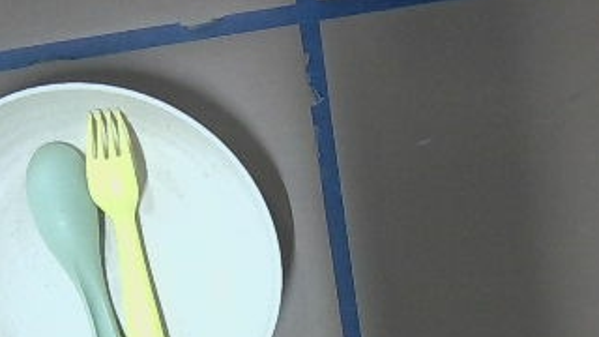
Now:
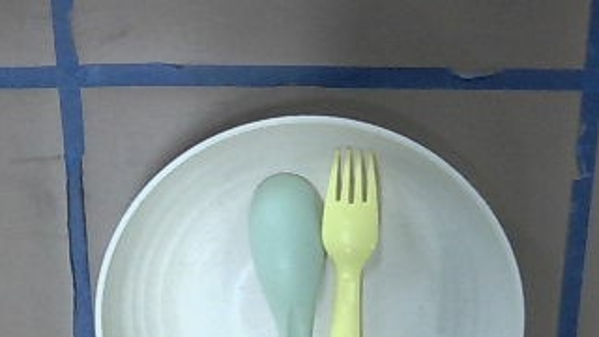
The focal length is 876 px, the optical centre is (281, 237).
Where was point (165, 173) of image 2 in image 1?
out of view
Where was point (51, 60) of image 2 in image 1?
out of view
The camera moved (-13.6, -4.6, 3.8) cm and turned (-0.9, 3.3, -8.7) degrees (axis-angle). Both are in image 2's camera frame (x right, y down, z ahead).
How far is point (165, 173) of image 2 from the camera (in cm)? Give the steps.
Same point in image 1: out of view, so can't triangulate
Depth by eye ~ 38.0 cm
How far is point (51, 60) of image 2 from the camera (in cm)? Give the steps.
Same point in image 1: out of view, so can't triangulate
Depth by eye ~ 39.3 cm
